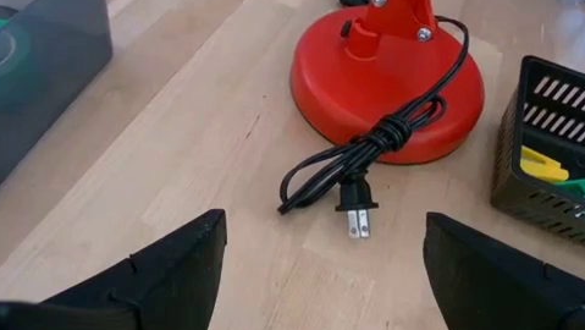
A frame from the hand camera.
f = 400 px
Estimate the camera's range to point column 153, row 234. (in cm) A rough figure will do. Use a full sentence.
The depth at point column 153, row 234 is 23 cm.
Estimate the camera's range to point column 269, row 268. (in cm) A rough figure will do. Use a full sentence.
The depth at point column 269, row 268 is 23 cm.
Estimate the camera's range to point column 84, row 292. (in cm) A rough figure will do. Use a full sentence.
The depth at point column 84, row 292 is 6 cm.
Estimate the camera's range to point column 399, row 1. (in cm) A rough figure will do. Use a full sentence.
The depth at point column 399, row 1 is 25 cm.
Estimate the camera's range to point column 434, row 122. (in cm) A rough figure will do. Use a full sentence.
The depth at point column 434, row 122 is 27 cm.
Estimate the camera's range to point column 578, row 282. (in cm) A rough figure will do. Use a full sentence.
The depth at point column 578, row 282 is 7 cm.
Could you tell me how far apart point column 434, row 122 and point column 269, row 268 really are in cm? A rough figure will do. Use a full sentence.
Point column 269, row 268 lies at a distance from point column 434, row 122 of about 15 cm.
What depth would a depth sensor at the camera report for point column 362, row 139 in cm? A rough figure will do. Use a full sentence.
Point column 362, row 139 sits 24 cm from the camera.
